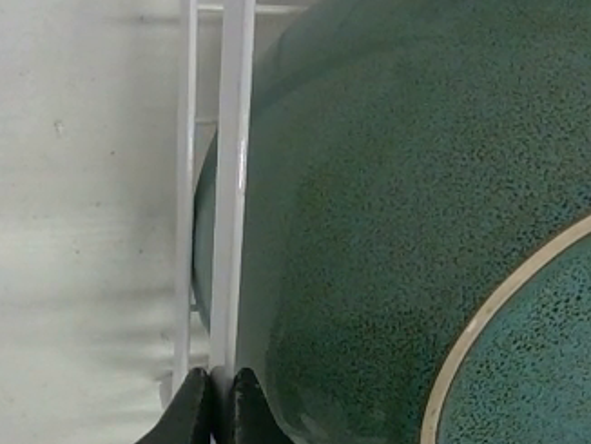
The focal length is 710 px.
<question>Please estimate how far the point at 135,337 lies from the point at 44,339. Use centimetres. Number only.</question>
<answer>3.0</answer>
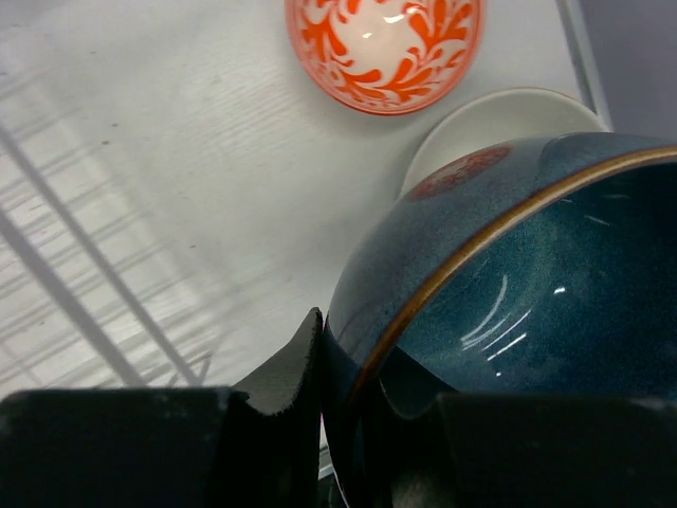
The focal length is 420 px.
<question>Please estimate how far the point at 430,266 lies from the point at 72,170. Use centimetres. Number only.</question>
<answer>28.6</answer>
